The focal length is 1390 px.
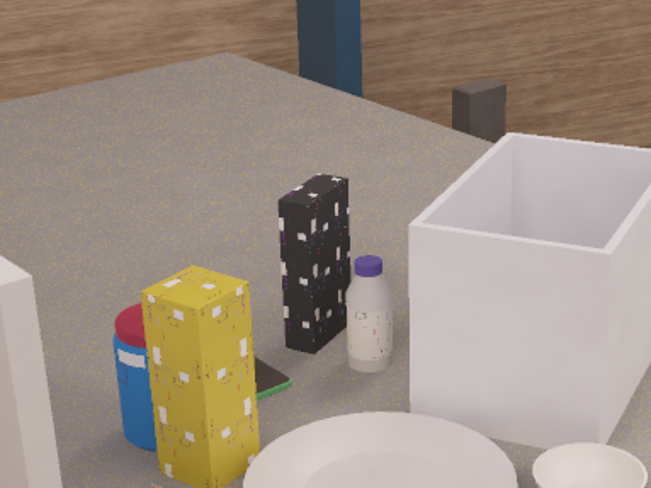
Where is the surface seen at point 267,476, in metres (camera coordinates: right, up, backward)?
(-0.055, -0.222, -1.317)

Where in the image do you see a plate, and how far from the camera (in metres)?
(379,487), 1.311 metres

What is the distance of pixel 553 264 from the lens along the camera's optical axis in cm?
129.3

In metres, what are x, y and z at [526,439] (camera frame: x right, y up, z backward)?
(0.201, -0.196, -1.377)

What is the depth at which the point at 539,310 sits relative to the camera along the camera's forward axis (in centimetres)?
131.7

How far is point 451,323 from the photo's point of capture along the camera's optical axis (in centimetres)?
136.5

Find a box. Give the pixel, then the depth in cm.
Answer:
(315, 261), 154.1 cm

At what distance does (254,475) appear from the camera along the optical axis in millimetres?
1314

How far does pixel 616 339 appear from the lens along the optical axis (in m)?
1.343

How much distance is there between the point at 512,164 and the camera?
5.232 feet

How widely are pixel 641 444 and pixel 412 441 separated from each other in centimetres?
23.1

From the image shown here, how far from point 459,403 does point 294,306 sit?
10.14 inches

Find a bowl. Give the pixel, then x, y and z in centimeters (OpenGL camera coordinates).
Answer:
(588,478), at (25.2, -22.4, -130.7)

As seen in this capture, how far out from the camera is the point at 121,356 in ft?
4.465

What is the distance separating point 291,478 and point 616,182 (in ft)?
1.688

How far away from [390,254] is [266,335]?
0.910 feet

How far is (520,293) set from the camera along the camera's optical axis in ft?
4.327
